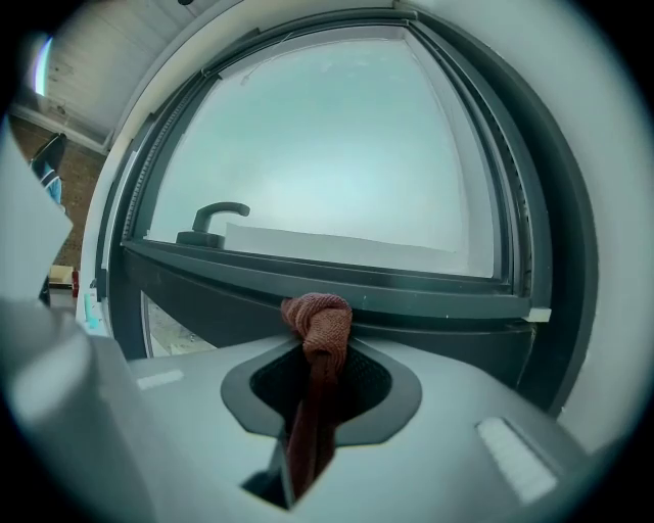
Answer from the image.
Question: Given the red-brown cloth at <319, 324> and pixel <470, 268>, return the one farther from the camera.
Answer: pixel <470, 268>

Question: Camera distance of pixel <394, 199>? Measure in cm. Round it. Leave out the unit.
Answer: 17

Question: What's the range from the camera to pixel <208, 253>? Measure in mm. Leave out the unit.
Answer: 155

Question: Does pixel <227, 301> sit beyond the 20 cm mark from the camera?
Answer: no

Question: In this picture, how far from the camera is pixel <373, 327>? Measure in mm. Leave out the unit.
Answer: 101

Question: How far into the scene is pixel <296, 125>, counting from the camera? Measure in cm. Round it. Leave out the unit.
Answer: 22

